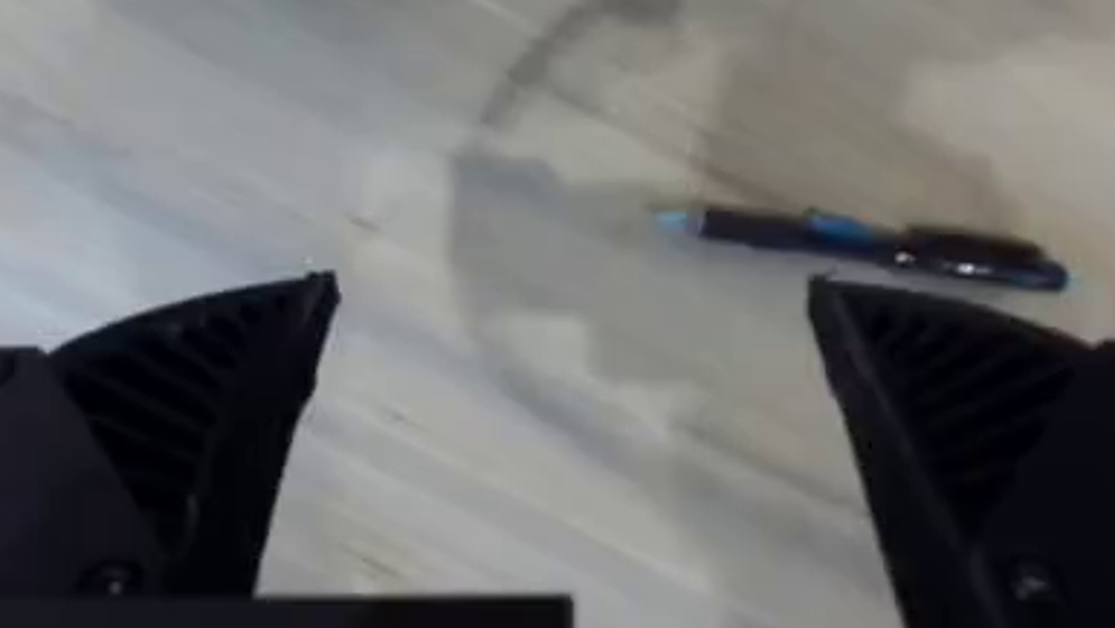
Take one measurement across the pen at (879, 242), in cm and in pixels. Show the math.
True size ≈ 14.0 cm
Edges: (661, 211), (1063, 269)
Size in pixels = √((1063 - 661)² + (269 - 211)²) = 406 px
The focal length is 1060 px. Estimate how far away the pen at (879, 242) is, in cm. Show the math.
Depth = focal length × true size / size in pixels = 1060 × 14.0 / 406 = 36.6 cm
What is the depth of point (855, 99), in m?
0.372
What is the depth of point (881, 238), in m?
0.372
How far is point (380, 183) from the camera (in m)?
0.390
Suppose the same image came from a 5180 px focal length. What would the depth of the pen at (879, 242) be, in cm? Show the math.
Depth = focal length × true size / size in pixels = 5180 × 14.0 / 406 = 178.6 cm
